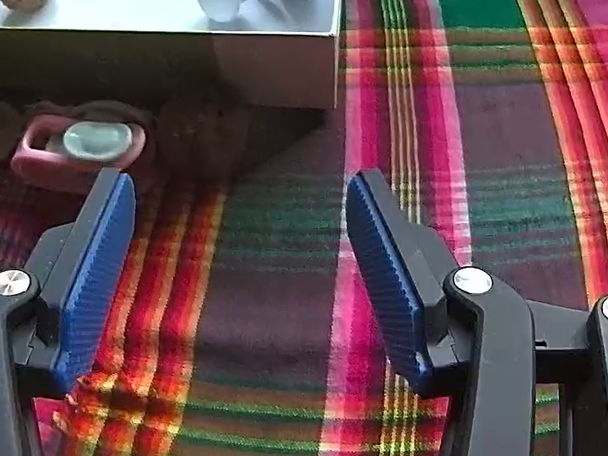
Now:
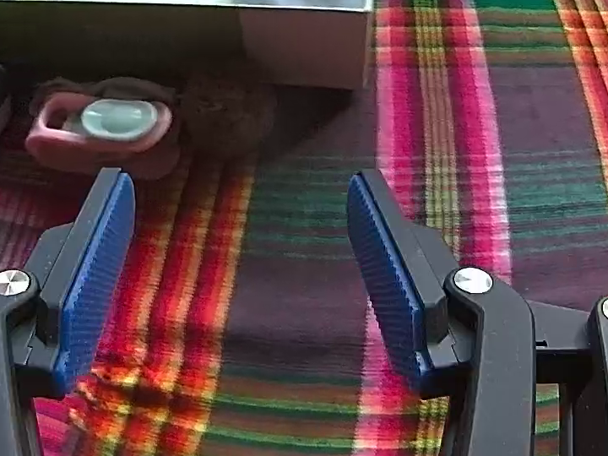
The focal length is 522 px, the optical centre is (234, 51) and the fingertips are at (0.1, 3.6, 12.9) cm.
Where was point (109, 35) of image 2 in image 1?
[90, 60]
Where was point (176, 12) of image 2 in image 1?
[154, 38]
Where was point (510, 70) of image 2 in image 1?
[477, 88]
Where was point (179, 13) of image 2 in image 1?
[156, 40]
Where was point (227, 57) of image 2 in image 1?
[201, 80]
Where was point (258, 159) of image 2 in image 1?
[230, 177]
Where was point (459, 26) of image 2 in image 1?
[428, 46]
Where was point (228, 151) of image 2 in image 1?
[200, 171]
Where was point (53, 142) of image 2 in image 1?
[37, 162]
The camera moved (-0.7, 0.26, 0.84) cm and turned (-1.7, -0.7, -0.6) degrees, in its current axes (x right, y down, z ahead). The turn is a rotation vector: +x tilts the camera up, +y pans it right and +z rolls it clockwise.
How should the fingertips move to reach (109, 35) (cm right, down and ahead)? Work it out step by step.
Same point in image 1: (90, 60)
Lens distortion: too large to triangulate
Estimated depth ≈ 17.0 cm
Right of the camera = (x − centre x) × depth / focal length = (109 − 234) × 17.0 / 522 = -4.1 cm
Down from the camera = (y − centre y) × depth / focal length = (35 − 51) × 17.0 / 522 = -0.5 cm
From the fingertips = (right, down, depth) − fingertips = (-4.1, -0.5, 17.0) − (0.1, 3.6, 12.9) = (-4.2, -4.1, 4.1) cm
Between the fingers? no
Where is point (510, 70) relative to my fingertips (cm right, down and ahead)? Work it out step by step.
Same point in image 1: (477, 88)
Lens distortion: too large to triangulate
Estimated depth ≈ 16.4 cm
Right of the camera ≈ 9.6 cm
Down from the camera ≈ 0.7 cm
From the fingertips = (right, down, depth) − fingertips = (9.6, 0.7, 16.4) − (0.1, 3.6, 12.9) = (9.5, -2.9, 3.5) cm
Between the fingers? no
